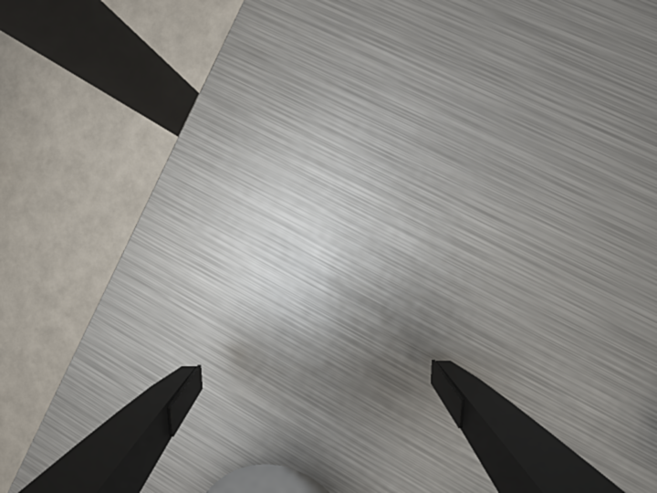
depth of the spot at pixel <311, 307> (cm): 15.8
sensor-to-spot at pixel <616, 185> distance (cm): 14.3
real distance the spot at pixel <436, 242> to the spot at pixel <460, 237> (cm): 1.1
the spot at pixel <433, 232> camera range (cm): 15.2
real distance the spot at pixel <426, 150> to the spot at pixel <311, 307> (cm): 9.7
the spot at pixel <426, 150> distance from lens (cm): 15.2
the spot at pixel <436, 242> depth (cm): 15.2
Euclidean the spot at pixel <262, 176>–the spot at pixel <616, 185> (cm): 16.9
